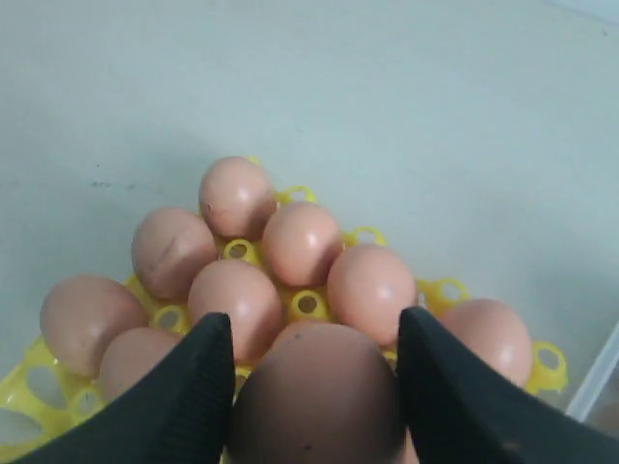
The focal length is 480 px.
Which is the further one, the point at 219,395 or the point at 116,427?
the point at 219,395

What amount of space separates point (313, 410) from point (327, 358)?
1.1cm

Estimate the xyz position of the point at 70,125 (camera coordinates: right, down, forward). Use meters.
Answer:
(-0.190, -0.070, 0.384)

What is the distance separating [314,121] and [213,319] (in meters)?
0.27

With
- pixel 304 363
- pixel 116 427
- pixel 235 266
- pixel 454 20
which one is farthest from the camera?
pixel 454 20

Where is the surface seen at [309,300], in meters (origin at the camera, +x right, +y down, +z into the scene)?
(0.000, 0.043, 0.231)

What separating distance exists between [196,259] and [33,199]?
0.18 metres

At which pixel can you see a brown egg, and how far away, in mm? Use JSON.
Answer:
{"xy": [319, 396], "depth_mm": 93}

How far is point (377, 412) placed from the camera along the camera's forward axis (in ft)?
0.31

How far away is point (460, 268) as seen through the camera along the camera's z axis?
28.2 centimetres

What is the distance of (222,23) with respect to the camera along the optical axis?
0.44 metres

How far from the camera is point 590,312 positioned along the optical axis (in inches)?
10.22

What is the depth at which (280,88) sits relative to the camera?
38.3 cm

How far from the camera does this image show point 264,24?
0.43 metres

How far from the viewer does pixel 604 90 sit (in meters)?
0.35

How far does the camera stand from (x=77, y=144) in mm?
371

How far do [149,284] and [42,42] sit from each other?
13.20 inches

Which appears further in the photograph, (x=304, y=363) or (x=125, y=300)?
(x=125, y=300)
